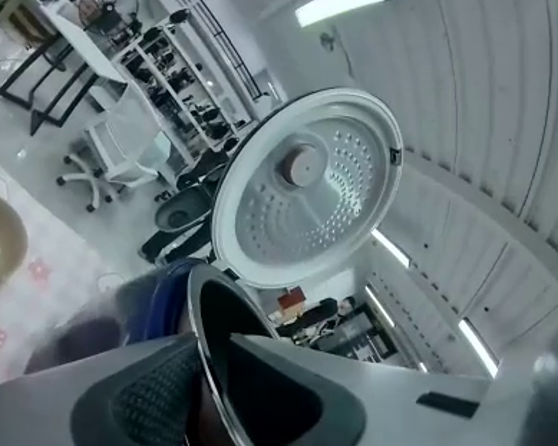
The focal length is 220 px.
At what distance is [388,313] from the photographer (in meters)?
4.88

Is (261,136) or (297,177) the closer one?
(261,136)

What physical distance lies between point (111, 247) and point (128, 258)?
0.612ft

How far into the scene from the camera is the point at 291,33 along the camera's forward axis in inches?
103.76

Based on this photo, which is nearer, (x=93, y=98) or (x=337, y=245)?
(x=337, y=245)

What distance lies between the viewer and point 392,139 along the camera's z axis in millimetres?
257

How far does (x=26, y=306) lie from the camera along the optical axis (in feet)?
0.45

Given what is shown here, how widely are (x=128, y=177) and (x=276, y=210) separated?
4.785 ft

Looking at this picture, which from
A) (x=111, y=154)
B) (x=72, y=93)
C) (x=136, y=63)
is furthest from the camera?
(x=136, y=63)

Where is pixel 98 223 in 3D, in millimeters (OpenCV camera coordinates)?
(-1331, -8, 1256)

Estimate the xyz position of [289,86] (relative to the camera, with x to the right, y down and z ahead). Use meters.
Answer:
(0.273, -2.273, 3.434)

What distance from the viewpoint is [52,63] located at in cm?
135.0

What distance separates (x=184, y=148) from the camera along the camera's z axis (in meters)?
3.00

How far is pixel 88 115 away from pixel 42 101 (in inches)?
29.79

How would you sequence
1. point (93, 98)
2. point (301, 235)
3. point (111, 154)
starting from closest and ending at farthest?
point (301, 235) → point (111, 154) → point (93, 98)

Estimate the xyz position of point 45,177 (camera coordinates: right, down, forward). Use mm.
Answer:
(-1509, -337, 890)

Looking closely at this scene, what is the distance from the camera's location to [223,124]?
2836 millimetres

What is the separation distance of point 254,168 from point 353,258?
5202 millimetres

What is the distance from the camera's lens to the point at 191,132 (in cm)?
326.5

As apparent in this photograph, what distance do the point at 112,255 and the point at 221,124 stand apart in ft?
7.61

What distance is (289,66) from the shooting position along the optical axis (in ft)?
10.72

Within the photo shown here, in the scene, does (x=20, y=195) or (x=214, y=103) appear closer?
(x=20, y=195)

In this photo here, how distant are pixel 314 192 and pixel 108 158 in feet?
4.67
